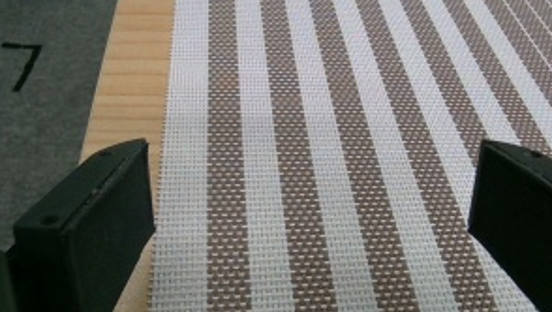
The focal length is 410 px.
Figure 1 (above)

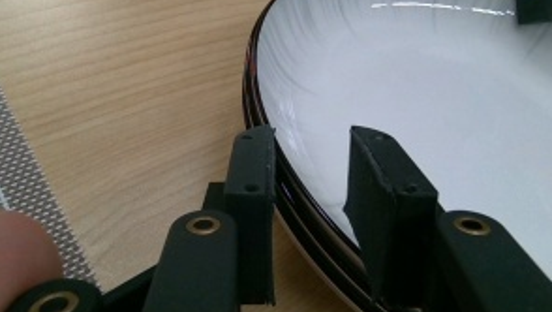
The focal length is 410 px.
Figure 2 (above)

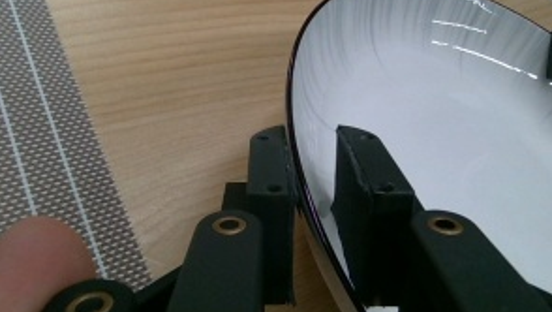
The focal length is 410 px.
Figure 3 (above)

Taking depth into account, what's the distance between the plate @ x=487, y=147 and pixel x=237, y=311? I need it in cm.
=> 17.7 centimeters
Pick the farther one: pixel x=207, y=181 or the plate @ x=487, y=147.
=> the plate @ x=487, y=147
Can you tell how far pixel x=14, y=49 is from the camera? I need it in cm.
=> 14.9 centimeters
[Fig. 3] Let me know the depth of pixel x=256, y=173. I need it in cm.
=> 8.4 centimeters
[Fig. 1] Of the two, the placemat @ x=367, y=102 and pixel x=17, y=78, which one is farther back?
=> pixel x=17, y=78
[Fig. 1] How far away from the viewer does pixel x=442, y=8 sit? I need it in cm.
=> 19.2 centimeters
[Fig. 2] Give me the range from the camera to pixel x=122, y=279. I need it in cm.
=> 12.1 centimeters
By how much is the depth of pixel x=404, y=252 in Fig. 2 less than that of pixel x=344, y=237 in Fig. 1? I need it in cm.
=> 4.6 centimeters
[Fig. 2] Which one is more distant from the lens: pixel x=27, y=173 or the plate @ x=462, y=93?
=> the plate @ x=462, y=93
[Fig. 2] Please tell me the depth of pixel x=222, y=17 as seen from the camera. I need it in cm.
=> 20.1 centimeters
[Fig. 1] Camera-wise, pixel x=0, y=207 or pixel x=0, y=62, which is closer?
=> pixel x=0, y=207
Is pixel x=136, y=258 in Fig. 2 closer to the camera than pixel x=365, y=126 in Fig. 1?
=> yes
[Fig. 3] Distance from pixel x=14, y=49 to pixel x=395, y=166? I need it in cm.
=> 14.4 centimeters
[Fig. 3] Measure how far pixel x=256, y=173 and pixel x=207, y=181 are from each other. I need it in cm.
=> 7.4 centimeters
